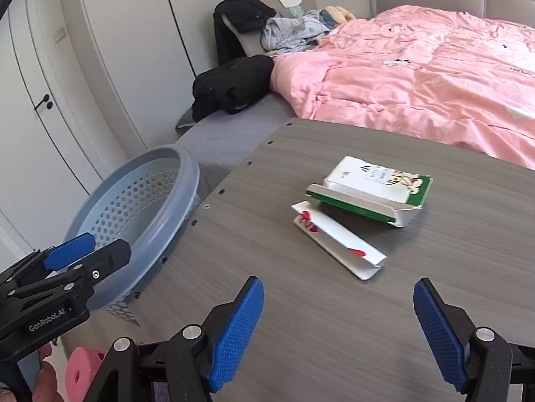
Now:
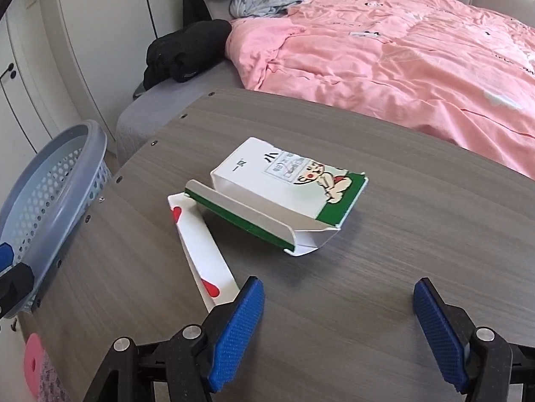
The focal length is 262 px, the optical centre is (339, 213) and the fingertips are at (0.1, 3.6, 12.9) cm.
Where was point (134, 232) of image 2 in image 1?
[254, 229]
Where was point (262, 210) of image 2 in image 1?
[372, 200]
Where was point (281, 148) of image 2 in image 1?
[371, 162]
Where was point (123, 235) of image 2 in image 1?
[243, 232]
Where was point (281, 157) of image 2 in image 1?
[373, 169]
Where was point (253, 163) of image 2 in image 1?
[354, 172]
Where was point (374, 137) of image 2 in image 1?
[426, 152]
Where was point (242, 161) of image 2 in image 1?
[346, 172]
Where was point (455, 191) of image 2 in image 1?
[490, 187]
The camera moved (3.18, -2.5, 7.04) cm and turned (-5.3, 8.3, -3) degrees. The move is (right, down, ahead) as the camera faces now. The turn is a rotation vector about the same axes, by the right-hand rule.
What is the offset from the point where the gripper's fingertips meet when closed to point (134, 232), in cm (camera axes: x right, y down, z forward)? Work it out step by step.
Same point in image 1: (254, 229)
Lens distortion: too large to triangulate
Estimated depth ≈ 13.8 cm
Right of the camera ≈ -14.0 cm
Down from the camera ≈ 1.3 cm
From the fingertips = (right, down, depth) − fingertips = (-14.0, 1.3, 13.8) − (0.1, 3.6, 12.9) = (-14.1, -2.3, 0.9) cm
Is that point where the fingertips would close? no
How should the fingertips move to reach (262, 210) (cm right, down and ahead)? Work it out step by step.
Same point in image 1: (372, 200)
Lens distortion: small
With the camera's turn undone = (372, 200) rotated by (5.3, -8.3, 3) degrees = (335, 176)
Parallax in x = 335 − 262 = 73 px
Pixels from centre = 335 − 339 = -4 px
Depth = (focal length × move right − pixels from centre × move ahead) ÷ parallax = (262 × 3.18 − (-4) × 7.04) ÷ 73 = (833.16 − (-28.16)) ÷ 73 = 861.32 ÷ 73 = 11.8 cm
Right of the camera = (x − centre x) × depth ÷ focal length = (262 − 339) × 11.8 ÷ 262 = -3.5 cm
Down from the camera = (y − centre y) × depth ÷ focal length = (210 − 213) × 11.8 ÷ 262 = -0.1 cm
From the fingertips = (right, down, depth) − fingertips = (-3.5, -0.1, 11.8) − (0.1, 3.6, 12.9) = (-3.6, -3.7, -1.1) cm
Is that point where the fingertips would close? no
